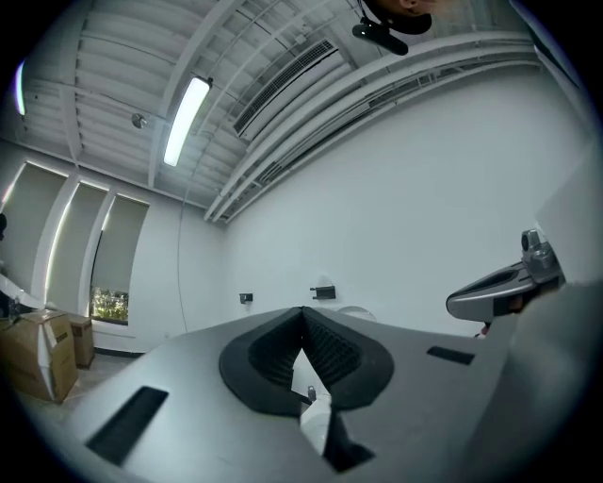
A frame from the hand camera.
What's the camera depth reading for point (219, 220)? I need it in feet. Return JSON.
Answer:
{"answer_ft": 9.3}
What is the depth value of point (221, 263)? I need it in feet. Return JSON.
Answer:
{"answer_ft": 8.4}
Say the depth of point (183, 225). I need it in feet. Return JSON.
Answer:
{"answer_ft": 7.2}
In this picture, how far from the camera is point (348, 307)? I need it in feet. Return JSON.
Answer:
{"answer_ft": 2.5}
Estimate how far from the lens point (188, 166) is. I need it in feet. Return JSON.
Answer:
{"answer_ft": 5.7}
